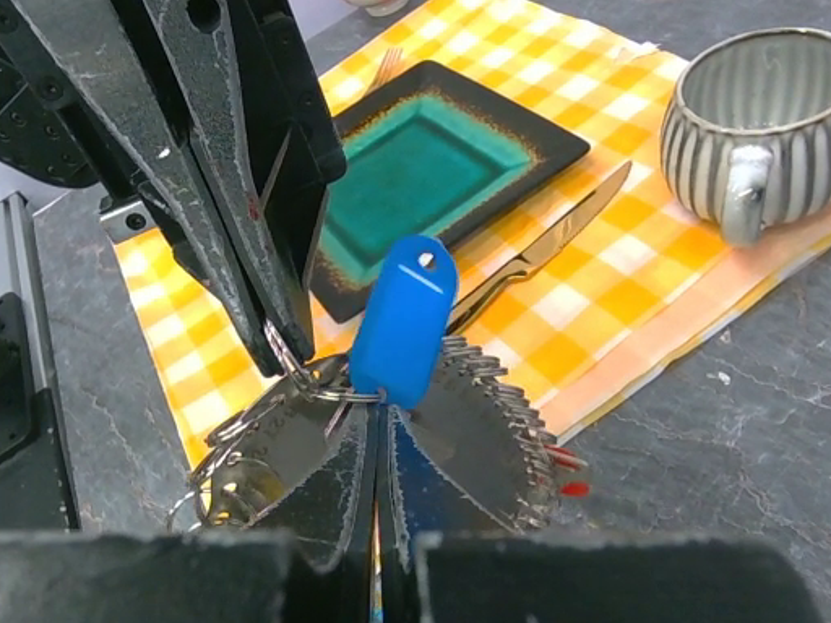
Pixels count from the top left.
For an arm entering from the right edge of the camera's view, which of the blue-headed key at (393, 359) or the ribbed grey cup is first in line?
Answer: The ribbed grey cup
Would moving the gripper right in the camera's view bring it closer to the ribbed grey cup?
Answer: Yes
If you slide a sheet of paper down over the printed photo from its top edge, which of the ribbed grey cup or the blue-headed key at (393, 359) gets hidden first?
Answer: The ribbed grey cup
